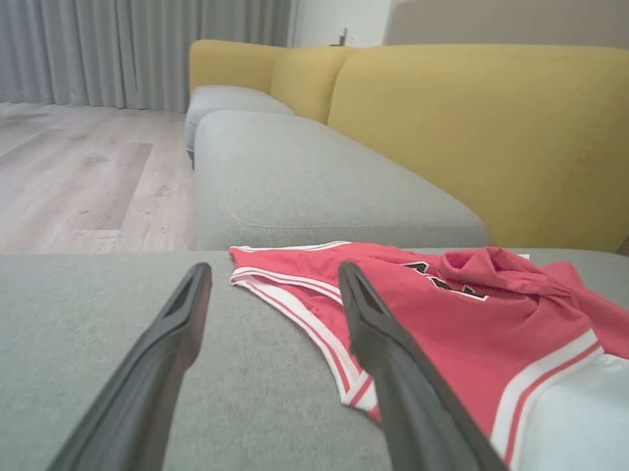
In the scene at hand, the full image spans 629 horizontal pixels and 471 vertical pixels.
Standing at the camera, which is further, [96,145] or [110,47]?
[110,47]

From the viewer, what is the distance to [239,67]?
98.89 inches

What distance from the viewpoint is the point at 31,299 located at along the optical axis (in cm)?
23.3

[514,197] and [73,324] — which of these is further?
[514,197]

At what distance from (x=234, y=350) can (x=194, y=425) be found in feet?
0.191

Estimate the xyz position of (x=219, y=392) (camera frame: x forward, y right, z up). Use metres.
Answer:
(0.187, -0.058, -0.098)

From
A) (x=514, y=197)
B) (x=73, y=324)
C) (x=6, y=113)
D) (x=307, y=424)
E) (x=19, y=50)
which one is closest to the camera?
(x=307, y=424)

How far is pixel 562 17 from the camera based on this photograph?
0.924 metres

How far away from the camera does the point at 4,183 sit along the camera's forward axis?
1185 millimetres

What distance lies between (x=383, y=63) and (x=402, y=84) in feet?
0.597

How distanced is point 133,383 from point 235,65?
9.409 ft

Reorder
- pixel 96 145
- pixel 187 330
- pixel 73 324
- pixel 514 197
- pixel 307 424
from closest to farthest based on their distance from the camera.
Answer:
pixel 187 330 < pixel 307 424 < pixel 73 324 < pixel 514 197 < pixel 96 145

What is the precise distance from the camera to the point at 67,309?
22.9cm

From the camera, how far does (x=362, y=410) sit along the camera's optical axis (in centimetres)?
19.5

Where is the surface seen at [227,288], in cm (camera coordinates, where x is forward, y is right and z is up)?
(28.3, -7.9, -4.9)

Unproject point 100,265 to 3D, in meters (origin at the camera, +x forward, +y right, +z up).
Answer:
(0.290, -0.210, -0.030)

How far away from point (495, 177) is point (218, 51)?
246.7 centimetres

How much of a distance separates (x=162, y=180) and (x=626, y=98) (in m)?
1.543

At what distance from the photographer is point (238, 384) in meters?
0.195

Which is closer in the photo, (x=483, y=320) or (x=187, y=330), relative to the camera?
(x=187, y=330)

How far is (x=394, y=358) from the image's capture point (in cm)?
7.5

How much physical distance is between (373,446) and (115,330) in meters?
0.191

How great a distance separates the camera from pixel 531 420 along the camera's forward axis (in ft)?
0.691
